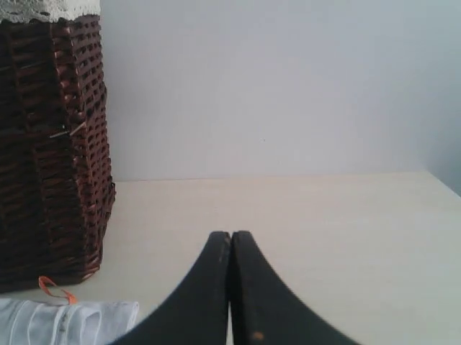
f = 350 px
Relative to my fingertips, how far to the side is the basket at [58, 190]? (in inches)
7.5 inches left

Along the gripper's pointing direction, would the basket at [58, 190] lie beyond a 4.5 inches advance? (Y/N)
Y

